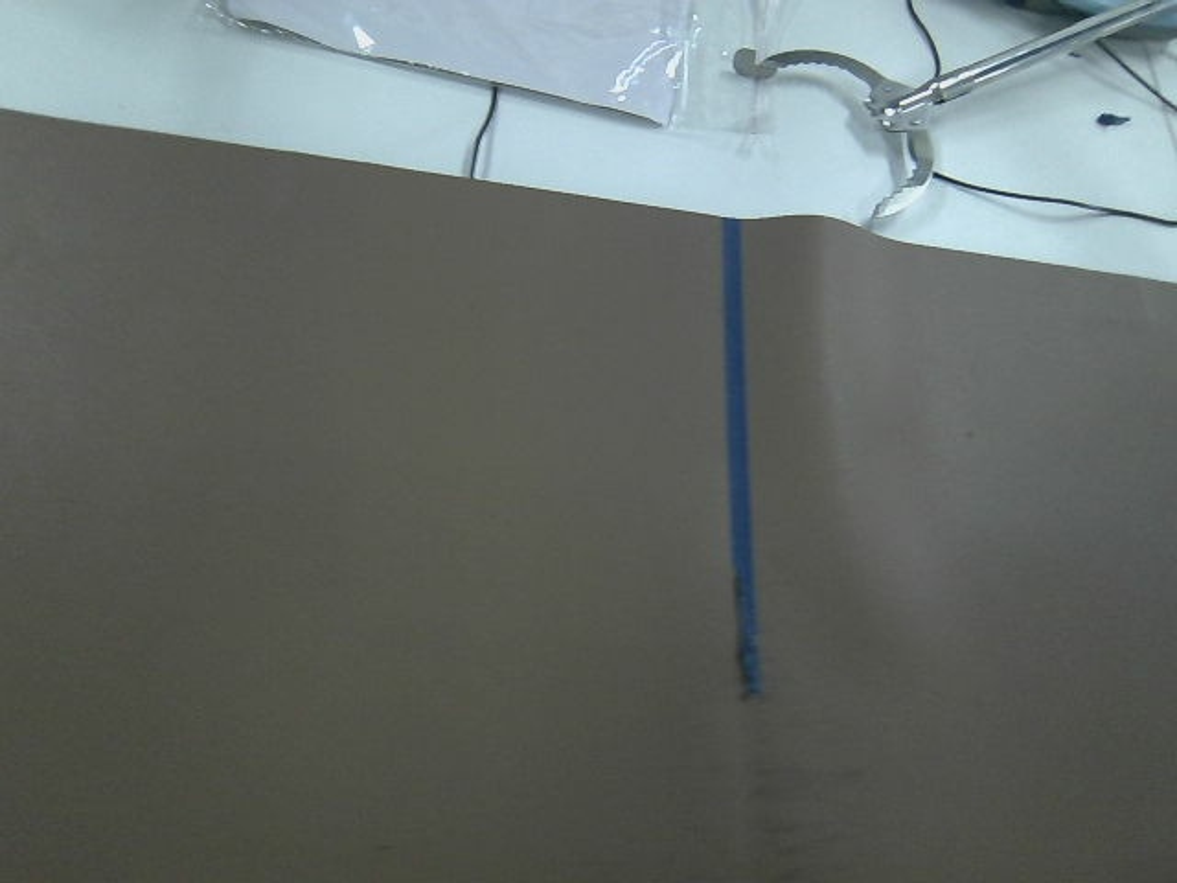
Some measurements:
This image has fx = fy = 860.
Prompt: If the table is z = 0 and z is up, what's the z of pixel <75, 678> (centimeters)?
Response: 10.5

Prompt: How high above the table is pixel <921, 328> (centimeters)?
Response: 10.5

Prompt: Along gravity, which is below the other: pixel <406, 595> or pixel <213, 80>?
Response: pixel <213, 80>

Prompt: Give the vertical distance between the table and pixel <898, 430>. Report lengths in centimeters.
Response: 10.6

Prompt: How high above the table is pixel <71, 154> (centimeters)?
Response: 10.3

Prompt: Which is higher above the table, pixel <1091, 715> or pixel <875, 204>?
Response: pixel <1091, 715>

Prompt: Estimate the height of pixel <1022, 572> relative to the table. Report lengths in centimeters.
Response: 10.6

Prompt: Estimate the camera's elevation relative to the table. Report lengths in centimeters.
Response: 46.9

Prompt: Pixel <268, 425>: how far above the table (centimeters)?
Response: 10.4

